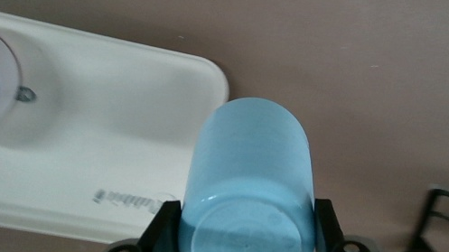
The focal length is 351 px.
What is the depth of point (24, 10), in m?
0.334
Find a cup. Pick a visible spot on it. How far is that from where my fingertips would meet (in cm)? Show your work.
Where the fingertips would meet: at (248, 215), depth ≈ 16.4 cm
Cup: at (249, 206), depth ≈ 13.3 cm
Forward = object depth − fingertip depth = 13.3 − 16.4 = -3.1 cm
Right of the fingertips ≈ 0.3 cm
Down from the fingertips ≈ -1.5 cm
Distance = √(forward² + right² + down²) = √((-3.1)² + 0.3² + (-1.5)²) = 3.5 cm
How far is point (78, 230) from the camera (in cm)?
37.8
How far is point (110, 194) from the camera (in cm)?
37.4
